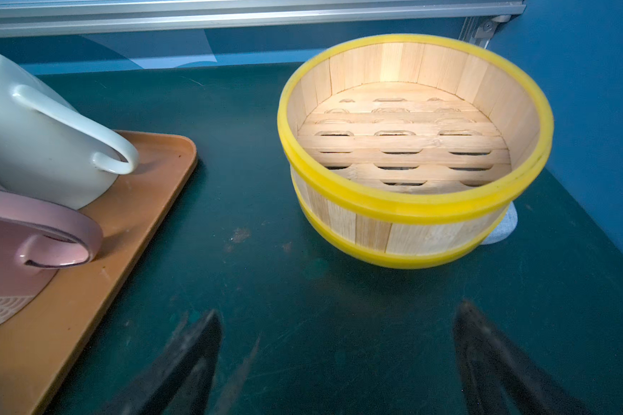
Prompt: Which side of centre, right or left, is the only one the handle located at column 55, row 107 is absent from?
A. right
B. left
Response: A

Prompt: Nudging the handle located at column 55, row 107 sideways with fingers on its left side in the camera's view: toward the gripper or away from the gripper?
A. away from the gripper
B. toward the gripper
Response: B

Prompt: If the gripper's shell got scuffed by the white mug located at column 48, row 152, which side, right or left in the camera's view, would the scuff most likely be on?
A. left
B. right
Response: A

